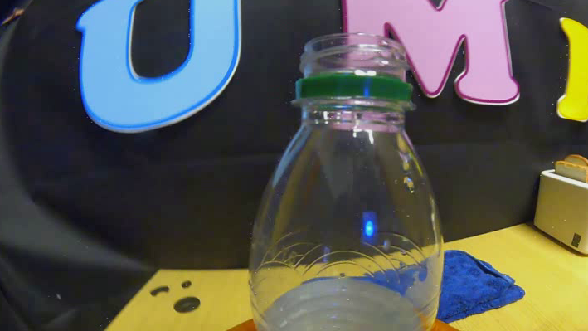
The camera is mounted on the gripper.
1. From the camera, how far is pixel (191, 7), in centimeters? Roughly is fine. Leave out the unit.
30
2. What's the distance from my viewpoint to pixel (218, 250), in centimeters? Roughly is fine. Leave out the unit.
44
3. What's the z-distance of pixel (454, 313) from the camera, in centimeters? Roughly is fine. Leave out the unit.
25
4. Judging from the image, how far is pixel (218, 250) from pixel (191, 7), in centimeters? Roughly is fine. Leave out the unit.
45
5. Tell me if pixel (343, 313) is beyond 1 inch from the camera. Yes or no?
Yes.
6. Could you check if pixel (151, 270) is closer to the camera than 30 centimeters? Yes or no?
No.
